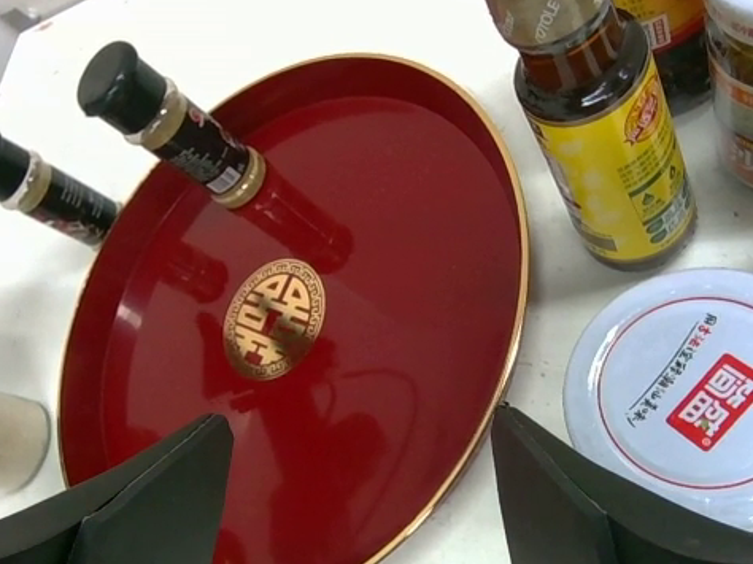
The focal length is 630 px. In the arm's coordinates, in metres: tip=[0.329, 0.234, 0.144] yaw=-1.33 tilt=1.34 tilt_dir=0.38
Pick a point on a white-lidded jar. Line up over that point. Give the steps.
White-lidded jar: at (712, 393)
Where the gripper would land: (525, 500)
Error right in the picture ≈ 0.073 m
Error up in the picture ≈ 0.002 m
Picture right, in the arm's axes = (cos(yaw), sin(yaw)) = (cos(-1.33), sin(-1.33)) = (0.238, -0.971)
Picture up, in the arm's axes = (-sin(yaw), cos(yaw)) = (0.971, 0.238)
Move = error right × picture right + error up × picture up = 0.073 × (0.238, -0.971) + 0.002 × (0.971, 0.238) = (0.019, -0.070) m
New position = tip + move = (0.329, 0.234) + (0.019, -0.070) = (0.348, 0.164) m
Length of the move = √(0.019² + (-0.070)²) = 0.073 m
Lined up to begin with (within 0.02 m)? 0.073 ≥ 0.02, so no
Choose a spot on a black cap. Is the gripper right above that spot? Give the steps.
Black cap: at (121, 91)
Where the gripper would land: (525, 500)
Error right in the picture ≈ -0.142 m
Error up in the picture ≈ 0.193 m
Picture right, in the arm's axes = (cos(yaw), sin(yaw)) = (cos(-1.33), sin(-1.33)) = (0.238, -0.971)
Picture up, in the arm's axes = (-sin(yaw), cos(yaw)) = (0.971, 0.238)
Move = error right × picture right + error up × picture up = -0.142 × (0.238, -0.971) + 0.193 × (0.971, 0.238) = (0.154, 0.184) m
New position = tip + move = (0.329, 0.234) + (0.154, 0.184) = (0.483, 0.418) m
Length of the move = √(0.154² + 0.184²) = 0.240 m
Lined up (within 0.02 m)? 0.240 ≥ 0.02, so no
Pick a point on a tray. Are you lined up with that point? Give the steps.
Tray: at (355, 437)
Where the gripper would land: (525, 500)
Error right in the picture ≈ -0.078 m
Error up in the picture ≈ 0.037 m
Picture right, in the arm's axes = (cos(yaw), sin(yaw)) = (cos(-1.33), sin(-1.33)) = (0.238, -0.971)
Picture up, in the arm's axes = (-sin(yaw), cos(yaw)) = (0.971, 0.238)
Move = error right × picture right + error up × picture up = -0.078 × (0.238, -0.971) + 0.037 × (0.971, 0.238) = (0.017, 0.085) m
New position = tip + move = (0.329, 0.234) + (0.017, 0.085) = (0.346, 0.319) m
Length of the move = √(0.017² + 0.085²) = 0.087 m
Lined up (within 0.02 m)? 0.087 ≥ 0.02, so no
